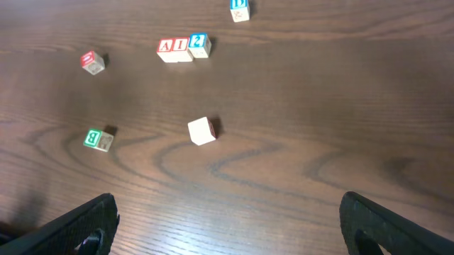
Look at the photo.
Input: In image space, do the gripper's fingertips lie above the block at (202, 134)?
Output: no
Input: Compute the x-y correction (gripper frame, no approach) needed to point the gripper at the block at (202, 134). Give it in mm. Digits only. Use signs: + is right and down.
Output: (-34, 81)
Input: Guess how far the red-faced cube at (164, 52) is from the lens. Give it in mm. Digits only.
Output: 411
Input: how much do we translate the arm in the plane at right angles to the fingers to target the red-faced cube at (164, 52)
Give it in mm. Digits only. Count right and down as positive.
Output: (-110, -21)
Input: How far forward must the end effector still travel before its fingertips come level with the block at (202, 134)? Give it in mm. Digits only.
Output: 232
